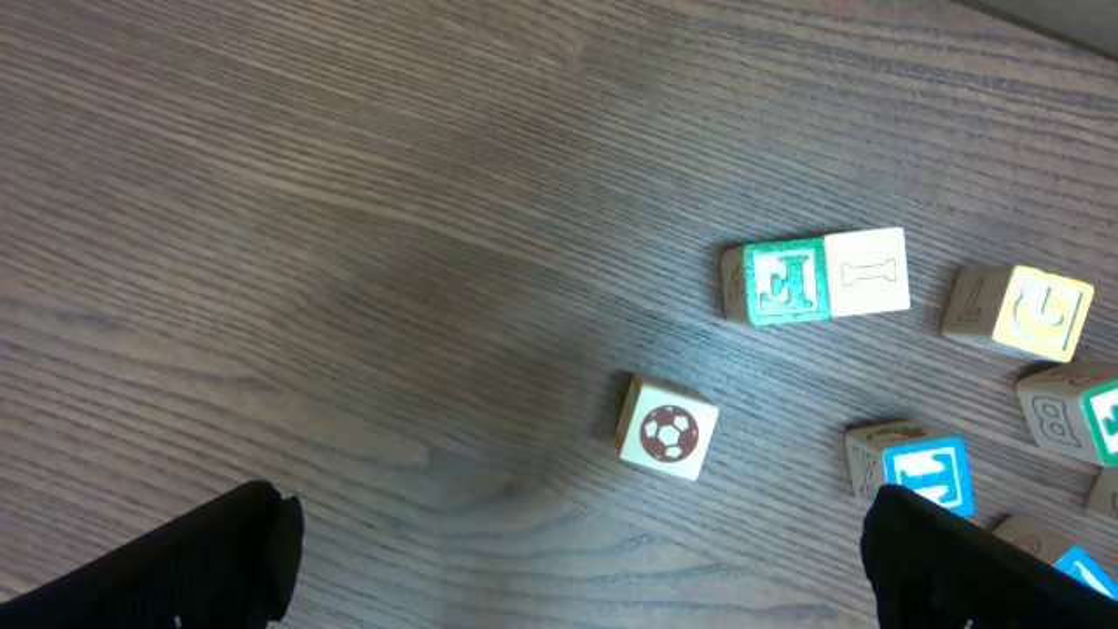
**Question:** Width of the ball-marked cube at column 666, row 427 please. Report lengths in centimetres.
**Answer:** It measures about 3.3 cm.

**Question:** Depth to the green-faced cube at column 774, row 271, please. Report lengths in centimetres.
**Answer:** I'd estimate 20.8 cm.

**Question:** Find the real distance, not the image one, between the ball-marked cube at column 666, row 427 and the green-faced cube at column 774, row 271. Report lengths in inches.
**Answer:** Close to 2.7 in.

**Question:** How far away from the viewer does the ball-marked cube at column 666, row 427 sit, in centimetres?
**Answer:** 21.0 cm or so.

